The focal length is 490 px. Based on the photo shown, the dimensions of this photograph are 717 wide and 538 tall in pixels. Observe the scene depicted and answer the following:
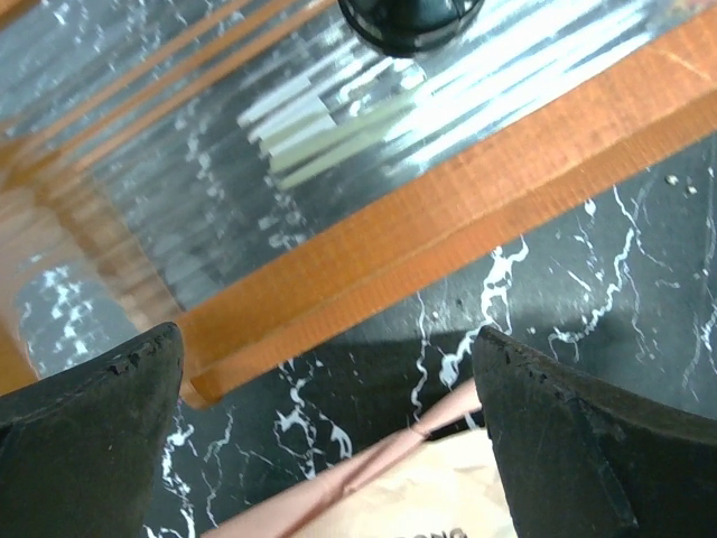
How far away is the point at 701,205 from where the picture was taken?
292 mm

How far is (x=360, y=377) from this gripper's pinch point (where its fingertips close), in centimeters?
18.0

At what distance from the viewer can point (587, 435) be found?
0.272 ft

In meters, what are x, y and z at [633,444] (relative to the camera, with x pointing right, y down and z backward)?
(0.040, 0.025, -0.071)

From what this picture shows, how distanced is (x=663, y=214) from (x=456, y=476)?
7.77 inches

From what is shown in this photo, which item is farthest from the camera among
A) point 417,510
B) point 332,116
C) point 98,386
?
point 332,116

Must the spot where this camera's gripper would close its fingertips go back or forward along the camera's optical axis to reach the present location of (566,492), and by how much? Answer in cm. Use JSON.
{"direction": "back", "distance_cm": 5.9}

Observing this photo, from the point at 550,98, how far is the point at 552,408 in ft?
0.782

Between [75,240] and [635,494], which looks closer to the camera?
[635,494]

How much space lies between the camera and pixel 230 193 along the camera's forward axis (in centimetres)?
30.3

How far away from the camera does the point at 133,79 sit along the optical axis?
0.292 m

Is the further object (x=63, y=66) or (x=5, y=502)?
(x=63, y=66)

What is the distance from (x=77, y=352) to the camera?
327 mm

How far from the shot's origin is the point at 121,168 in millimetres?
303

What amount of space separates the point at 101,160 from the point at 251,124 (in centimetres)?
10.2

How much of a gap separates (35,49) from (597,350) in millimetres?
401

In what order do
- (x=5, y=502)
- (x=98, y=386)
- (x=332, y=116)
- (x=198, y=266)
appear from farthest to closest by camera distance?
1. (x=198, y=266)
2. (x=332, y=116)
3. (x=98, y=386)
4. (x=5, y=502)

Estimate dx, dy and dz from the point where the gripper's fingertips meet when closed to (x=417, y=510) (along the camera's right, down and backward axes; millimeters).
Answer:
(37, 90, -70)

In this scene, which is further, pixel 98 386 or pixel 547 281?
pixel 547 281

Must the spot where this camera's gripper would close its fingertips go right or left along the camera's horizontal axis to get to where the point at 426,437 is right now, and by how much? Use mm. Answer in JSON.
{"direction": "right", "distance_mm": 45}

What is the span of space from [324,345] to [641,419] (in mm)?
253

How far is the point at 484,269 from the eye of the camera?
0.304 m

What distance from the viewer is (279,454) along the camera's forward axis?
0.334m

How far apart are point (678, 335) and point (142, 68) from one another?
0.370 metres

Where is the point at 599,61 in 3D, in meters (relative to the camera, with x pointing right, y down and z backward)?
(0.137, -0.118, -0.280)

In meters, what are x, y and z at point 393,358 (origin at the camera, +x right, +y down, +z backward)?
(0.023, 0.058, -0.317)

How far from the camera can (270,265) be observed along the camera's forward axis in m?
0.300
